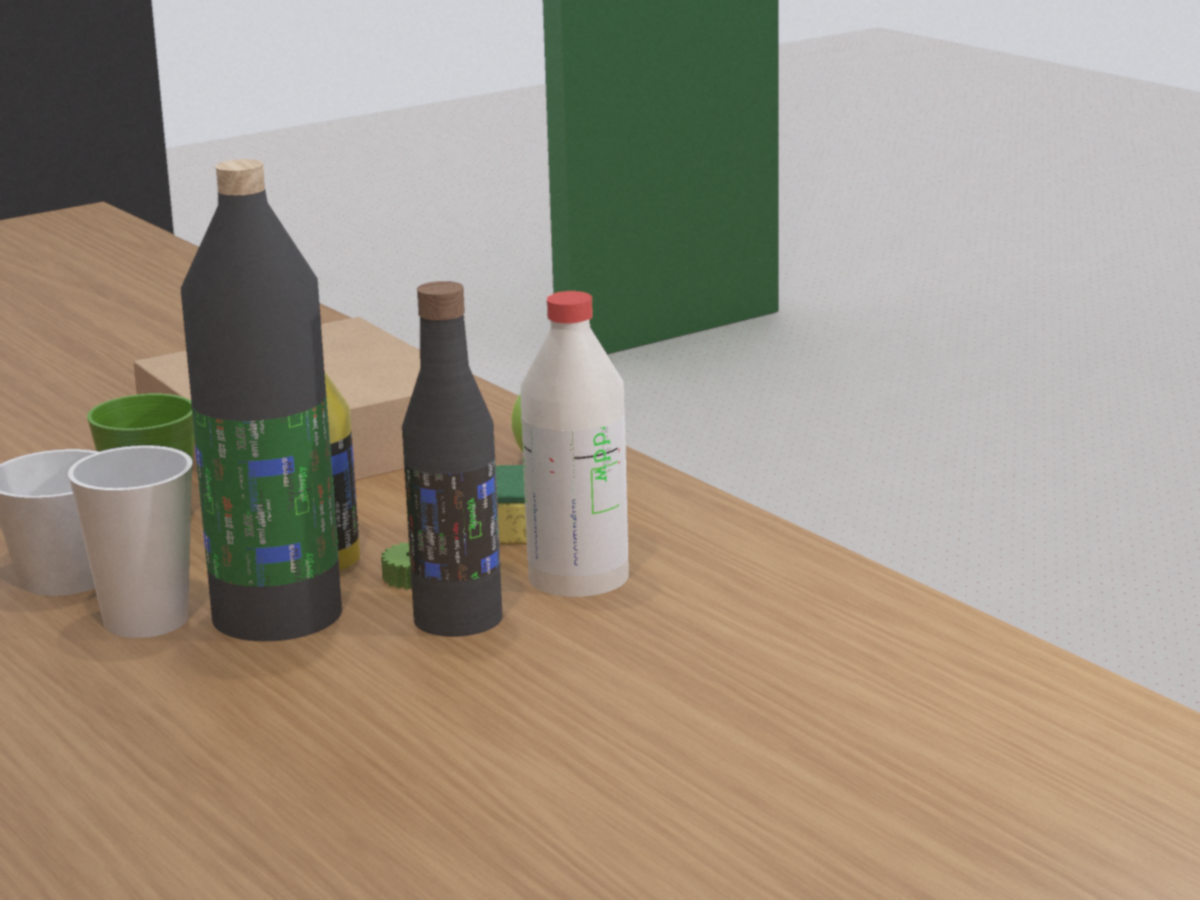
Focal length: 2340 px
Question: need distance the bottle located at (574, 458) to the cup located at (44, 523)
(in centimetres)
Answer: The distance separating the bottle located at (574, 458) and the cup located at (44, 523) is roughly 37 cm.

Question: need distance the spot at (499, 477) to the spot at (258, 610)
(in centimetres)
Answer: The distance separating the spot at (499, 477) and the spot at (258, 610) is roughly 24 cm.

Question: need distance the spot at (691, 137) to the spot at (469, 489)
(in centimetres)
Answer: The distance separating the spot at (691, 137) and the spot at (469, 489) is roughly 322 cm.

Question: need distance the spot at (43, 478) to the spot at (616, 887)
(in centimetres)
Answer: The distance separating the spot at (43, 478) and the spot at (616, 887) is roughly 62 cm.

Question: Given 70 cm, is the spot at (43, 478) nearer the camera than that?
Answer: No

